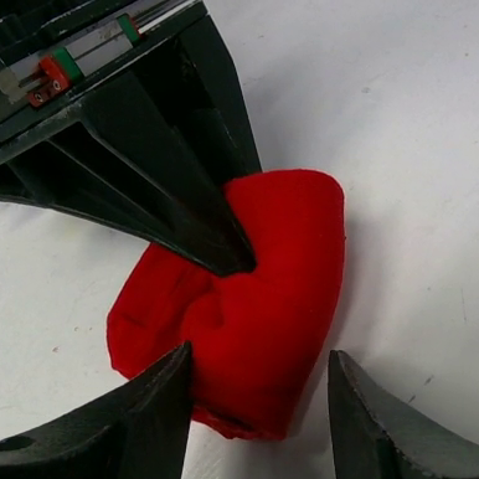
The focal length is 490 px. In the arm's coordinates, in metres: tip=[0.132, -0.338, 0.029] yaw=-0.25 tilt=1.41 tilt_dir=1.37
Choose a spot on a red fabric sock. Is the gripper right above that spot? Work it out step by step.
Red fabric sock: pixel (256, 325)
Going straight down, the gripper lands at: (261, 358)
Gap right in the picture ≈ 0.002 m
Gap up in the picture ≈ 0.006 m
Picture right, in the arm's axes = (cos(yaw), sin(yaw)) = (cos(-0.25), sin(-0.25)) = (0.969, -0.247)
Picture up, in the arm's axes = (-sin(yaw), cos(yaw)) = (0.247, 0.969)
Move = gap right × picture right + gap up × picture up = 0.002 × (0.969, -0.247) + 0.006 × (0.247, 0.969) = (0.003, 0.005) m
Target = tip + move = (0.132, -0.338) + (0.003, 0.005) = (0.135, -0.333) m
Distance to move = √(0.003² + 0.005²) = 0.006 m
Lined up (within 0.02 m)? 0.006 < 0.02, so yes
